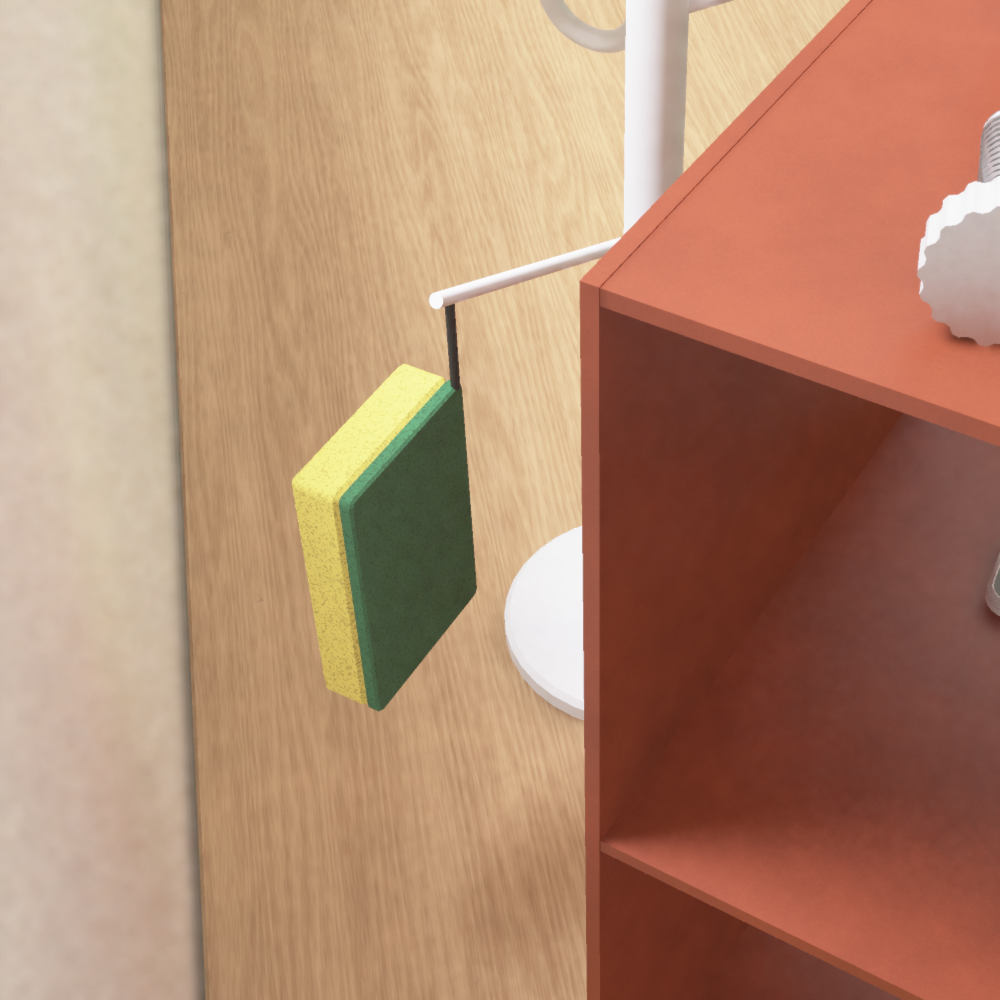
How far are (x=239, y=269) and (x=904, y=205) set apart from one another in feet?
2.615

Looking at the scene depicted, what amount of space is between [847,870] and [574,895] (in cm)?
28.3

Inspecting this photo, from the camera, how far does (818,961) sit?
31.65 inches

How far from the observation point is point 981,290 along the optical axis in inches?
15.84

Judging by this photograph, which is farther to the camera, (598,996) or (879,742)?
(598,996)

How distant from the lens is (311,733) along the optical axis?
91.5 centimetres

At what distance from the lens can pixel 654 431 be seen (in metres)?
0.498

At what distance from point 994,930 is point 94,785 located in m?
0.292

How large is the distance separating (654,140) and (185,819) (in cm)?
38.8

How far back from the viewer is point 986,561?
669 millimetres

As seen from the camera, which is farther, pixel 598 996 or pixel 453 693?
pixel 453 693

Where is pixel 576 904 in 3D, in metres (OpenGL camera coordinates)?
(0.035, -0.185, -0.837)

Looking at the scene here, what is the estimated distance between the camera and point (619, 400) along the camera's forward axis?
1.538 feet

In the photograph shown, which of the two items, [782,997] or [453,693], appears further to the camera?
[453,693]

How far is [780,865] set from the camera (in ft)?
1.895

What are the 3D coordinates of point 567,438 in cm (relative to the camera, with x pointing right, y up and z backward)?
(3.9, 3.6, -106.7)

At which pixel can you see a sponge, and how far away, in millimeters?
[388, 534], 661 millimeters

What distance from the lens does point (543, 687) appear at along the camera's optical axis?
91.6 centimetres
